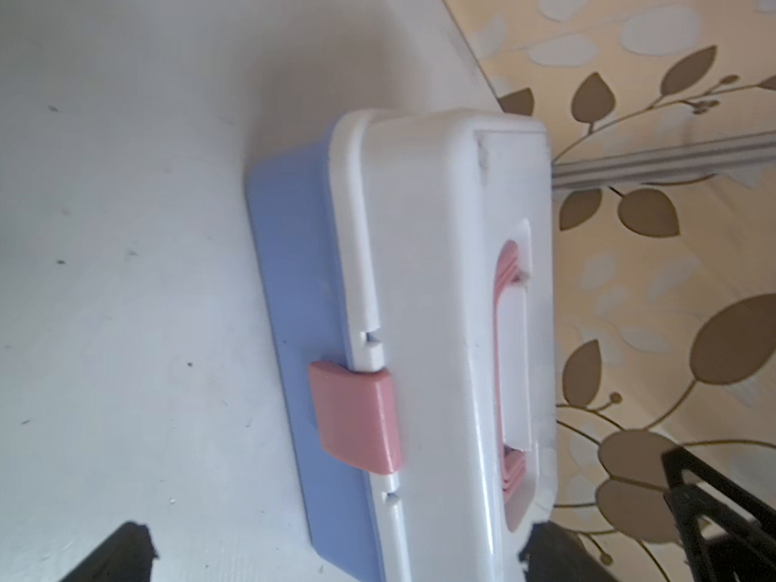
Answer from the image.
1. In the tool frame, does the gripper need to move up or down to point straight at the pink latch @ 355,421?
down
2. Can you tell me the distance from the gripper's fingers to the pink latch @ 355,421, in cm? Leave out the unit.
11.1
